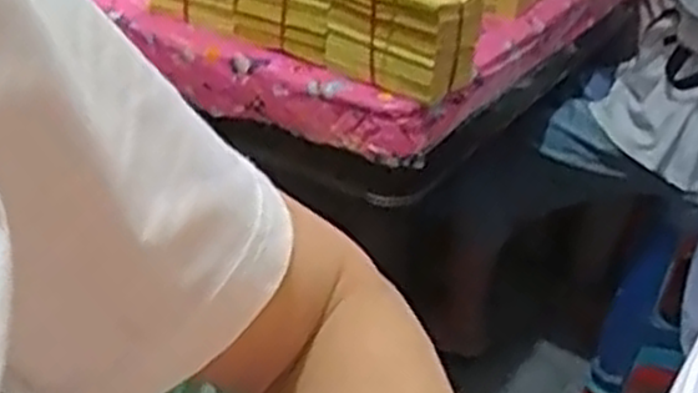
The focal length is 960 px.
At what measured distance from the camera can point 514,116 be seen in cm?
176.0

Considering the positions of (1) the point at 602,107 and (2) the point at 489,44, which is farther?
(1) the point at 602,107

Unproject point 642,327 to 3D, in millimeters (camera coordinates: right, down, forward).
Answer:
(568, 253, 1872)

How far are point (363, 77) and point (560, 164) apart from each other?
618mm

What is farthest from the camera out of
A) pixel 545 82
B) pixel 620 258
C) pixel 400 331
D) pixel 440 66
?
pixel 620 258

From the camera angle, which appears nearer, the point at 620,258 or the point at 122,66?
the point at 122,66

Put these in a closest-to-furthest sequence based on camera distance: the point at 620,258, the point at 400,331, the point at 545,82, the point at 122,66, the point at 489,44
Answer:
the point at 122,66 < the point at 400,331 < the point at 489,44 < the point at 545,82 < the point at 620,258

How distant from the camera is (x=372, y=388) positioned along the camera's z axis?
306 millimetres

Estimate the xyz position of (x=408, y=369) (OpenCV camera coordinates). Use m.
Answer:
(0.020, 0.057, 0.320)

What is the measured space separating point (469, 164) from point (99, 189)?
5.751ft

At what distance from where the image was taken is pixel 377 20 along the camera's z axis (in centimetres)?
119.0

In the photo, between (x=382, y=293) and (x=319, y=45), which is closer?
(x=382, y=293)

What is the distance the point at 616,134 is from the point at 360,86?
2.004ft

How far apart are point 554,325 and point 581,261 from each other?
0.541 feet

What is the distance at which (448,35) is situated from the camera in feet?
3.859

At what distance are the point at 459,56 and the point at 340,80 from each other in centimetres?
15.7

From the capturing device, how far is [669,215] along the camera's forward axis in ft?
5.584

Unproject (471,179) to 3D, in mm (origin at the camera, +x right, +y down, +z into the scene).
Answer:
(254, -36, 1988)

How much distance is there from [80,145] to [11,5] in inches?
1.48

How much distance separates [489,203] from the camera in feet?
6.579

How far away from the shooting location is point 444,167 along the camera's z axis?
203.5 cm

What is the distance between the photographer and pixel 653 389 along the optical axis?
1869mm

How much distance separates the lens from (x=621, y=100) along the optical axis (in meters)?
1.698
